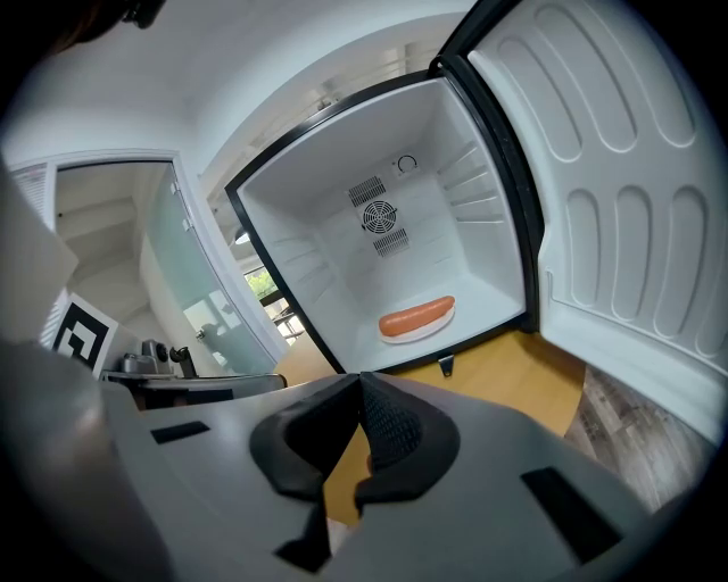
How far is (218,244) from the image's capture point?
996 millimetres

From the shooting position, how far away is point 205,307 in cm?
116.9

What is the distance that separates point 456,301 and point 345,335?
268mm

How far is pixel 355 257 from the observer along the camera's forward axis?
46.1cm

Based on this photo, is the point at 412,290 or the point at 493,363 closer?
the point at 493,363

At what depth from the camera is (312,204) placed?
417mm

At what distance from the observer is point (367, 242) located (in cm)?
44.4

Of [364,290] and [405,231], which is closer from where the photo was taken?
[405,231]

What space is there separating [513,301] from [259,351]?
5.133 feet

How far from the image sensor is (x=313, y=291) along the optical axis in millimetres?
328

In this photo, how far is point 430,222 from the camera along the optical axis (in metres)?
0.408

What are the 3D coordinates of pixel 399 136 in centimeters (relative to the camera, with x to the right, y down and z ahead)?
(7.5, -31.2, 28.2)

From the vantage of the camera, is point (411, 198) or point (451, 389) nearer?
point (451, 389)

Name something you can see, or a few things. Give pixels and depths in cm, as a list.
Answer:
- plate (422, 332): 33.8 cm

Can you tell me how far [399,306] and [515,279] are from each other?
292 mm

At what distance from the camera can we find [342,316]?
40.2 cm

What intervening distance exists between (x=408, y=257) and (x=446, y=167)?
234mm

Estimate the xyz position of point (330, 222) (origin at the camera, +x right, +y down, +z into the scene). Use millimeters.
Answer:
(-87, -175, 433)
